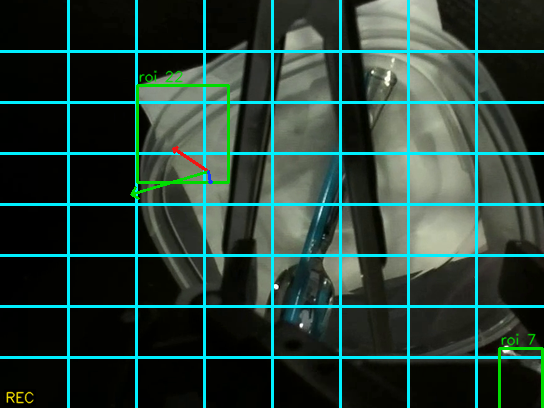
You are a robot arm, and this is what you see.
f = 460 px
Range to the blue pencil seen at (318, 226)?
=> 23.4 centimetres
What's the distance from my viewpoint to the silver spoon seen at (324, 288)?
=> 23.4 centimetres
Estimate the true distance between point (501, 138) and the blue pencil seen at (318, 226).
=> 9.8 centimetres
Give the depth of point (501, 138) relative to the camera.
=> 16.6 centimetres
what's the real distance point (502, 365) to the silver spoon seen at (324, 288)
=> 14.2 centimetres
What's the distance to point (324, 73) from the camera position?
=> 24.3 centimetres
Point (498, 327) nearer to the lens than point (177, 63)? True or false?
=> true
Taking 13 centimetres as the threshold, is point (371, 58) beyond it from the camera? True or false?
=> true
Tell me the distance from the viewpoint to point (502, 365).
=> 9.3 centimetres
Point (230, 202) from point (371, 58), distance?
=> 11.3 centimetres
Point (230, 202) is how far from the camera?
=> 17.1 centimetres
